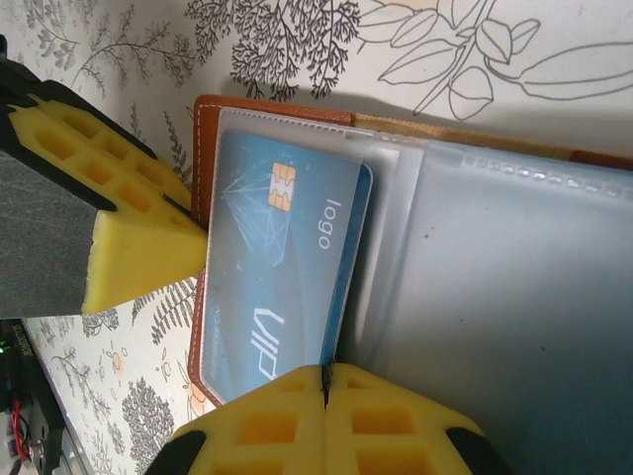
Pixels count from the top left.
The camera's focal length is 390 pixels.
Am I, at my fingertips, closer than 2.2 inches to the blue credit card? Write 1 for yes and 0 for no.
1
